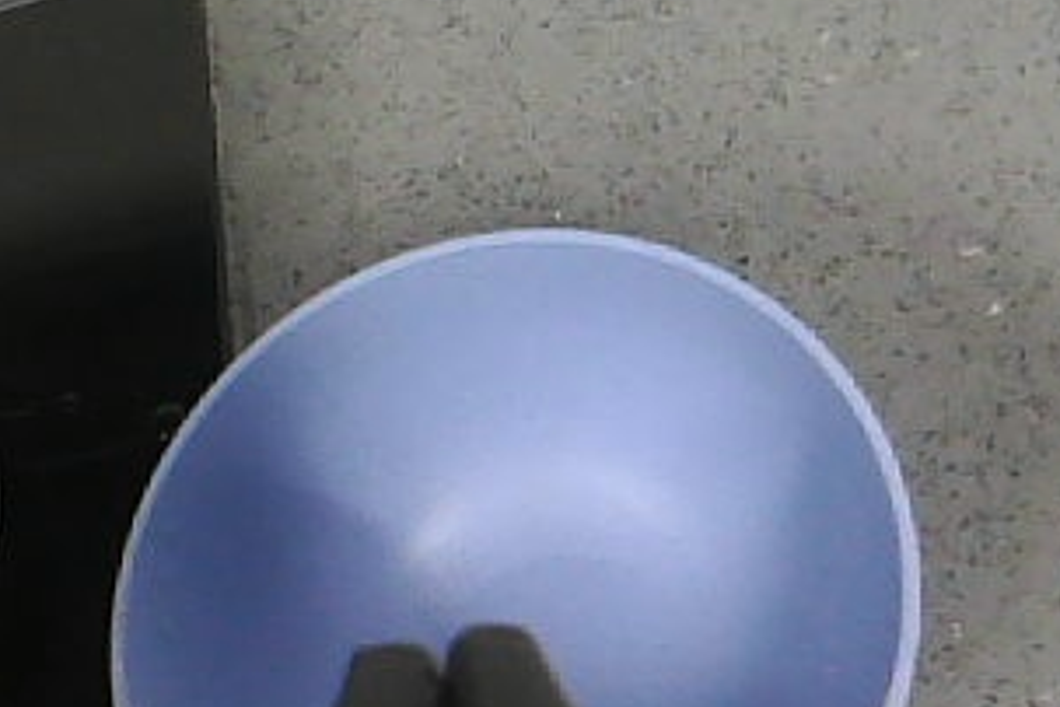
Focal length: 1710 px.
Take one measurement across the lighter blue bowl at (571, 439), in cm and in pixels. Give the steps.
True span: about 14.9 cm
Opposite edges: (128, 552), (917, 589)
Span in pixels = sqrt((917 - 128)^2 + (589 - 552)^2) = 790 px
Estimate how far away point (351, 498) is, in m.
0.38
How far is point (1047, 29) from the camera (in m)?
0.43
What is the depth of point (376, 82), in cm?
47.7
